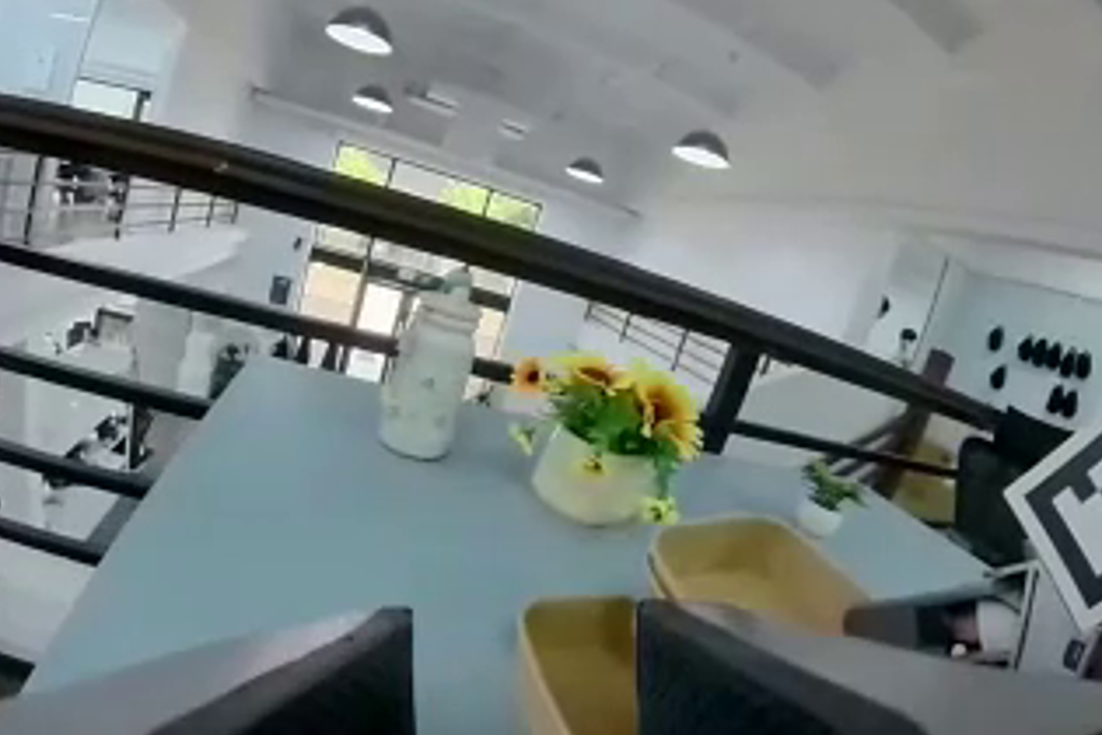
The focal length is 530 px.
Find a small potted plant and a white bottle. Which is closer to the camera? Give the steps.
Small potted plant: at (827, 491), depth ≈ 65.4 cm
White bottle: at (432, 365), depth ≈ 51.2 cm
Compare the depths: 51.2 < 65.4
Closer to the camera: white bottle
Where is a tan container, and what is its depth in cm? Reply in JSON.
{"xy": [757, 565], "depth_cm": 31.0}
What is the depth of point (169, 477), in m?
0.357
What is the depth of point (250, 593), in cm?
28.6
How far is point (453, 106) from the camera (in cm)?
591.1
